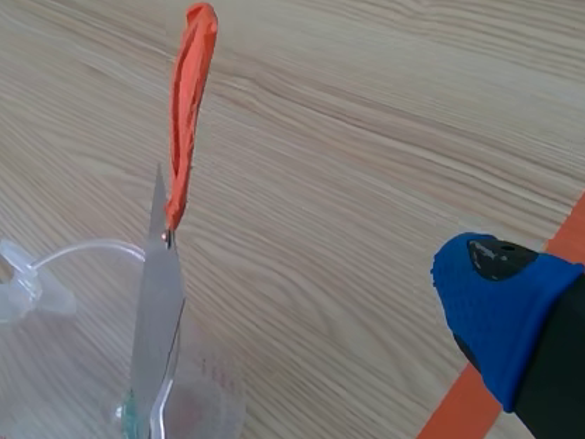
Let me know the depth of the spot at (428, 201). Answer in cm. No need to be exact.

27

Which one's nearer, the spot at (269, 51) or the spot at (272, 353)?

spot at (272, 353)

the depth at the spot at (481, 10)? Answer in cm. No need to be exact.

32

